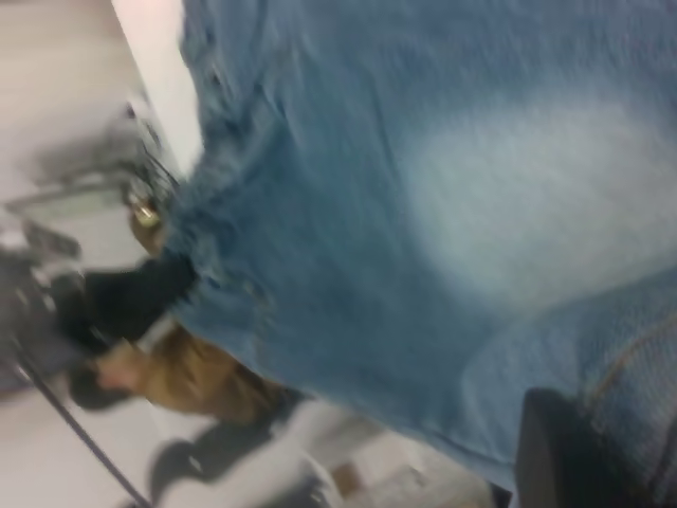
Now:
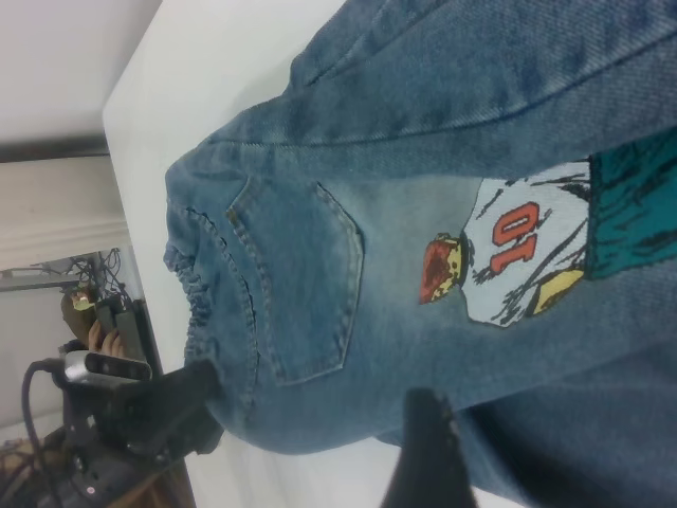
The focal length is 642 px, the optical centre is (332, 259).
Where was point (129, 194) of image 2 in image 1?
out of view
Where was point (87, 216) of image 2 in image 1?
[88, 26]
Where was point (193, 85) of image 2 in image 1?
out of view
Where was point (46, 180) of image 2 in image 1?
out of view
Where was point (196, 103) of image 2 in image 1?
out of view
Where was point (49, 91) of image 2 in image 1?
out of view
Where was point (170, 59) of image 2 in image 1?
out of view
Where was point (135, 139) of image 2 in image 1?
out of view
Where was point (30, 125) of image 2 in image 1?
out of view
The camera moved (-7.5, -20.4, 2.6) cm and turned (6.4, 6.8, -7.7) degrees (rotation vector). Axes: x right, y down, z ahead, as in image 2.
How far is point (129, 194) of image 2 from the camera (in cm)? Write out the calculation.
Match in image 1: out of view, so can't triangulate
Depth by eye: about 76.3 cm
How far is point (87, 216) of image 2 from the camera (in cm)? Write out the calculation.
Match in image 1: (88, 26)
Lens distortion: small
With the camera's turn undone = (88, 26) rotated by (-6.4, -6.8, 7.7) degrees = (37, 59)
Disparity in y = 59 - 216 = -157 px
Pixels from centre = 59 - 259 = -200 px
Depth = (focal length * move down - pixels from centre * move ahead) / disparity = (642 * (-20.4) - (-200) * 2.6) / (-157) = (-13096.8 - (-520)) / (-157) = -12576.8 / (-157) = 80.1 cm
